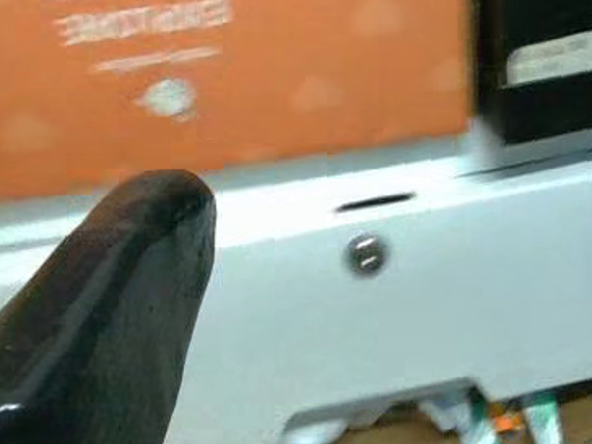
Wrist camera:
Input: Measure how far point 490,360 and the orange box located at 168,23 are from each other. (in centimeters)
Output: 26
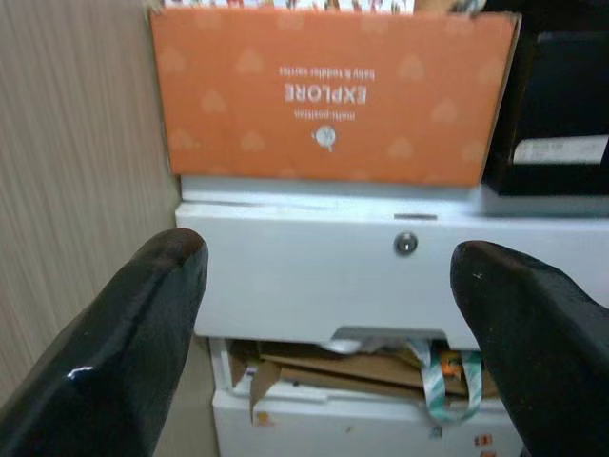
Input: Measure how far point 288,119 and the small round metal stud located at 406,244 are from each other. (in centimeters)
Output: 15
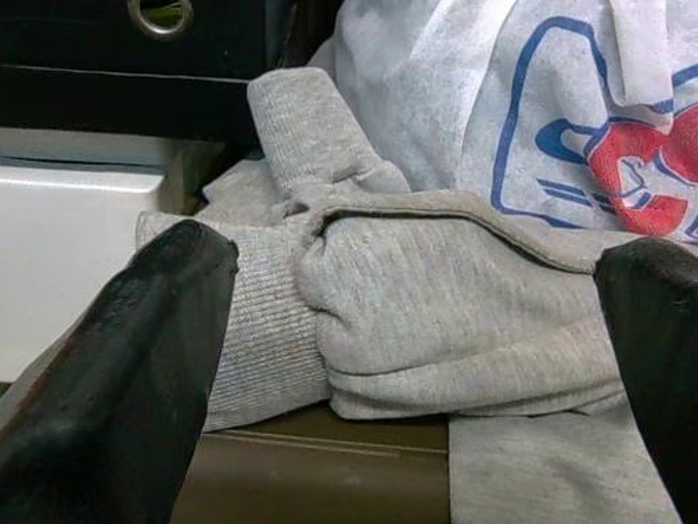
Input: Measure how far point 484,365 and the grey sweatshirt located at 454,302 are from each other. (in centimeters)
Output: 2
